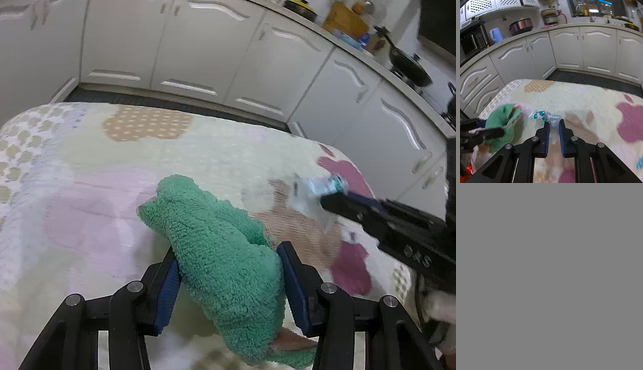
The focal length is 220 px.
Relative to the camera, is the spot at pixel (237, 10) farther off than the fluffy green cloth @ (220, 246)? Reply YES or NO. YES
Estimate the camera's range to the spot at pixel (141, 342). It's about 5.1 cm away.
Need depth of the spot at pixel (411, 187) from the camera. It's roughly 58.6 cm from the lens.
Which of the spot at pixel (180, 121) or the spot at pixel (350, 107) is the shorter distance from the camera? The spot at pixel (180, 121) is closer.
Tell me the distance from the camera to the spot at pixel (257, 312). I'd say 8.6 cm.
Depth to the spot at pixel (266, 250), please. Around 10.5 cm.
